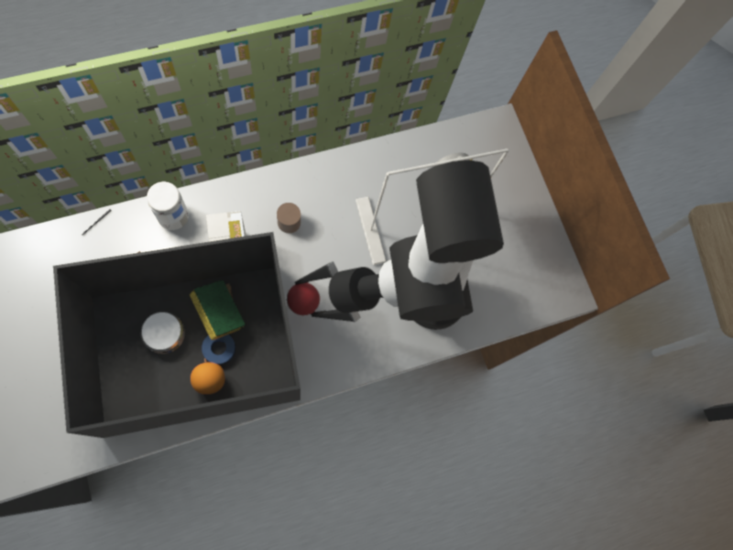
Question: What depth would a depth sensor at the camera report for the ball near (303,299)?
Answer: About 1.29 m.

Question: Calculate the distance from the point at (266,438) to the can near (162,332).
Answer: About 1.01 m.

Question: Let me know the depth of the jar near (168,205).
Answer: About 1.36 m.

Question: What is the distance between the camera and the cylinder near (289,217)?
Answer: About 1.45 m.

Question: Estimate how far from the lens the can near (162,332) is.
Answer: About 1.37 m.

Question: Need depth of the point at (691,403) from the camera.
Answer: About 2.45 m.

